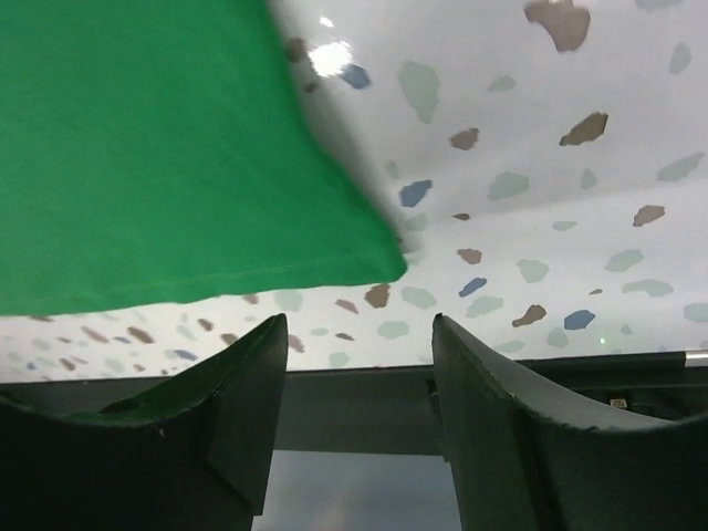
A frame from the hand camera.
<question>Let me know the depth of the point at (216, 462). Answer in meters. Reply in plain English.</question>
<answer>The point at (216, 462) is at a depth of 0.076 m.</answer>
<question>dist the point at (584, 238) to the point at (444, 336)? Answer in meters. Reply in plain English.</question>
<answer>The actual distance between the point at (584, 238) and the point at (444, 336) is close to 0.085 m.</answer>
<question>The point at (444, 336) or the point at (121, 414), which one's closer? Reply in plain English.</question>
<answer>Comparing the point at (121, 414) with the point at (444, 336), the nearer to the camera is the point at (121, 414).</answer>
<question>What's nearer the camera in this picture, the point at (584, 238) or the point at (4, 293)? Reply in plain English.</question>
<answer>Of the point at (584, 238) and the point at (4, 293), the lower depth value goes to the point at (584, 238).</answer>
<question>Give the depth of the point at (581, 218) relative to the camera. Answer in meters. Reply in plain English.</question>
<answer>The depth of the point at (581, 218) is 0.165 m.</answer>
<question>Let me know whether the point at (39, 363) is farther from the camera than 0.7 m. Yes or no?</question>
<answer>No.</answer>
